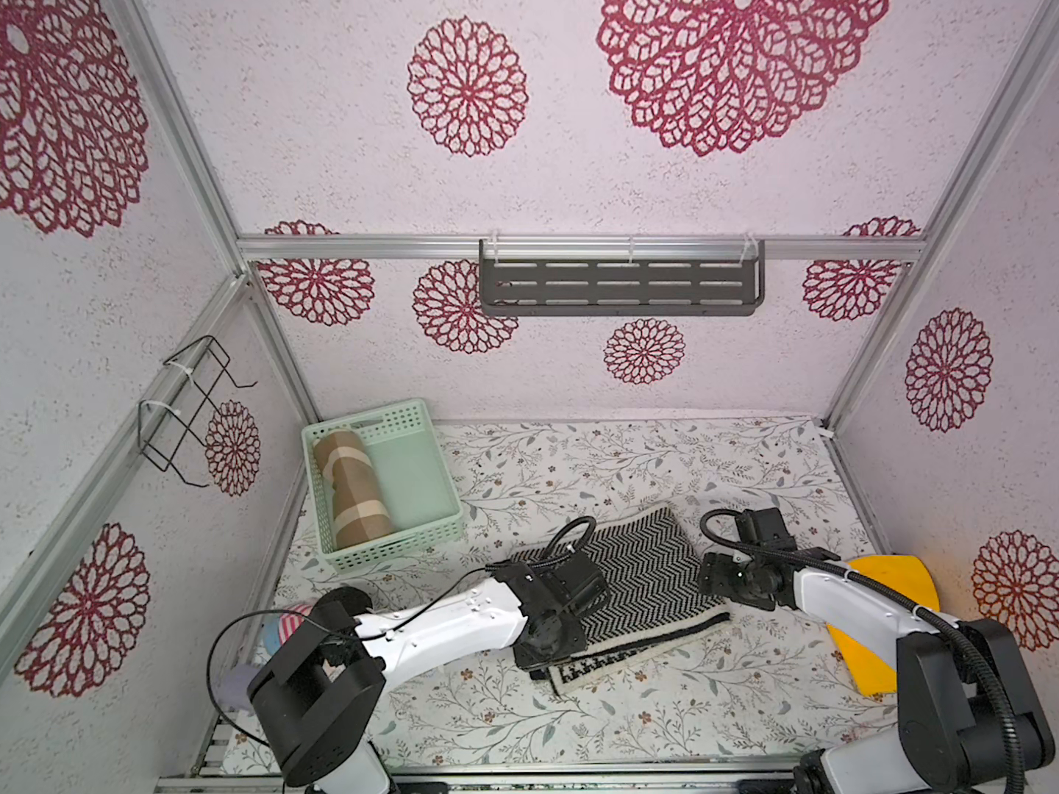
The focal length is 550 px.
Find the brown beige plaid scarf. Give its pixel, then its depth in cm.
(360, 512), 100.3 cm
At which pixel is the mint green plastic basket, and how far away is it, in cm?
(379, 485), 116.0 cm
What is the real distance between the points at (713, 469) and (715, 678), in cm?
45.0
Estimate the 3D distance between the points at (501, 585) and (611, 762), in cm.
39.4
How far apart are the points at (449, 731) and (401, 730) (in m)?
0.073
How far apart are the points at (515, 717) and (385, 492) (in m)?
0.532
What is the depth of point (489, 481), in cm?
113.7
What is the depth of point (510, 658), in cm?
90.2
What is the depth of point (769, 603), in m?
0.846
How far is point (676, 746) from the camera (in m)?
0.816
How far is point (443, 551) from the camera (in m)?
1.032
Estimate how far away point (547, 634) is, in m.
0.623
